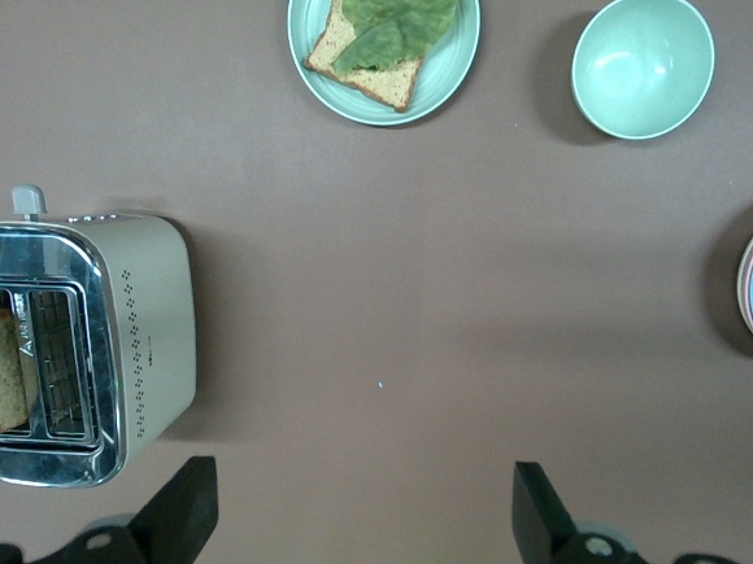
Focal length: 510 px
(1) Moving forward 60 cm along where it's aimed, does the hand stay short of the slice at (1, 403)?
Solution: No.
(2) How far is the toaster at (95, 287) from my fingertips? Tell me briefly.
Solution: Measured at the fingertips, my distance to the toaster at (95, 287) is 37.0 cm.
(3) Is the slice at (1, 403) right of the gripper or left of it? Tell me briefly.
Solution: With respect to the fingers, the slice at (1, 403) is located on the left.
